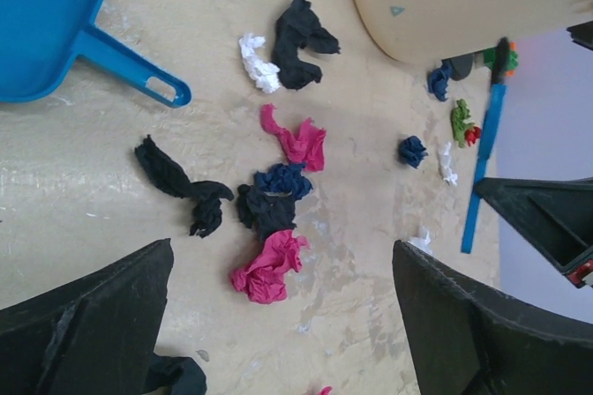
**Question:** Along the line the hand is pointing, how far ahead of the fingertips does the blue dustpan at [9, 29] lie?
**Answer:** 13.5 cm

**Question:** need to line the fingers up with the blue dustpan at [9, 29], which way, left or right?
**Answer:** left

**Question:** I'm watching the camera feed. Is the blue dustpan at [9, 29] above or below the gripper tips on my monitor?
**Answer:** above

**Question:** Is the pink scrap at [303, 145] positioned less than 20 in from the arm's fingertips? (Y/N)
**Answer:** Y

